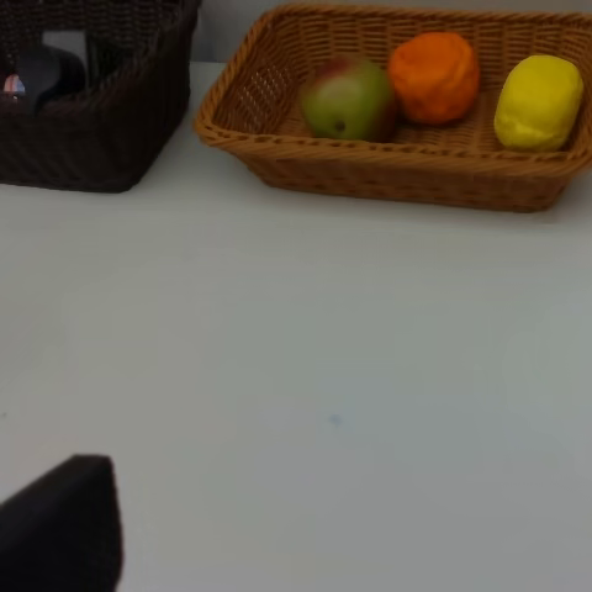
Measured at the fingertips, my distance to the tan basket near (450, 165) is 39 cm.
